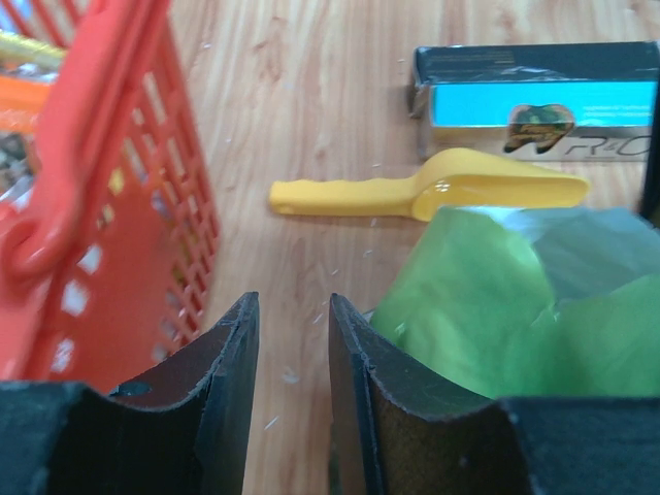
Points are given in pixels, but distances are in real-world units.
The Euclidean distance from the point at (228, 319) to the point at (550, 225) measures 9 centimeters.
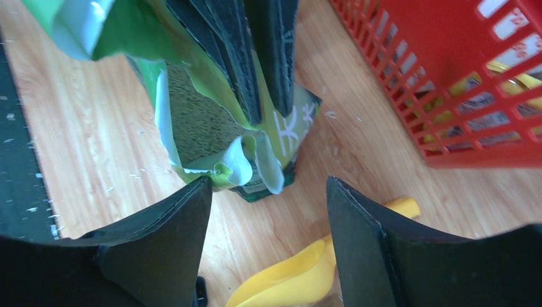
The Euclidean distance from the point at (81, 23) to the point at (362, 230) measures 11 centimeters.
